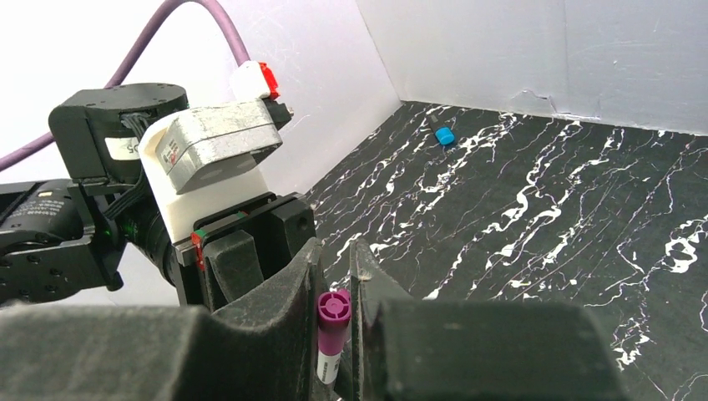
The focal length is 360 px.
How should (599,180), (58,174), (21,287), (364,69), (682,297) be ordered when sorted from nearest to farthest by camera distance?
(21,287) < (682,297) < (599,180) < (58,174) < (364,69)

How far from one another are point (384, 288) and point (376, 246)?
45.9 centimetres

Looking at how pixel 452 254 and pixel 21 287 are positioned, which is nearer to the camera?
pixel 21 287

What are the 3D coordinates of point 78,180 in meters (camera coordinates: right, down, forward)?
(-0.161, -0.014, 0.208)

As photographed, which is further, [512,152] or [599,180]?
[512,152]

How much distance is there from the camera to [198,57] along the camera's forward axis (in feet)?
1.977

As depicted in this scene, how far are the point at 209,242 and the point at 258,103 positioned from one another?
0.219ft

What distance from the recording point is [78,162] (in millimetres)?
204

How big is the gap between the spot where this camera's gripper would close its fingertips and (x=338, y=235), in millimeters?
455

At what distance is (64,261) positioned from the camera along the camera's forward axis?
212mm

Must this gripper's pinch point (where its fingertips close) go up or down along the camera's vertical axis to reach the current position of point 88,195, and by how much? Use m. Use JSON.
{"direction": "up", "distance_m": 0.023}

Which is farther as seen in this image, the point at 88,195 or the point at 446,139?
the point at 446,139

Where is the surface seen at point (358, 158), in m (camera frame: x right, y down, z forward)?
(0.008, -0.094, 0.745)

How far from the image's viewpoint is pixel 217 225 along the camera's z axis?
6.93 inches

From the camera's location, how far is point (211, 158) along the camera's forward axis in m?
0.137

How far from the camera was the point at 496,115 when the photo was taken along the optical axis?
2.102 feet

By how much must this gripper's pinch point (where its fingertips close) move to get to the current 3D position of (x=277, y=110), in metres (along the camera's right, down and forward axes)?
(-0.029, -0.063, 0.026)

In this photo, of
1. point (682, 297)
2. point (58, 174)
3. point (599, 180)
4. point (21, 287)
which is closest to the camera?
point (21, 287)

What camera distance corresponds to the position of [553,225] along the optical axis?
435mm

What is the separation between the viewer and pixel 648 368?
300 mm

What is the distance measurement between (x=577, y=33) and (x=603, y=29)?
3.1 centimetres

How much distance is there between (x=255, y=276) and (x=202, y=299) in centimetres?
3.9

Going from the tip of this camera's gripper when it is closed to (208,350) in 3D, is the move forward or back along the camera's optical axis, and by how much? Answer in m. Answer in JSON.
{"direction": "back", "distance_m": 0.111}

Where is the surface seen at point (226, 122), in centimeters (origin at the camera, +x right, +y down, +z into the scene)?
(-5.1, -3.3, 14.5)

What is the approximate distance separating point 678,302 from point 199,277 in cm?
40.0

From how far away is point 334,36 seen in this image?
73.0cm
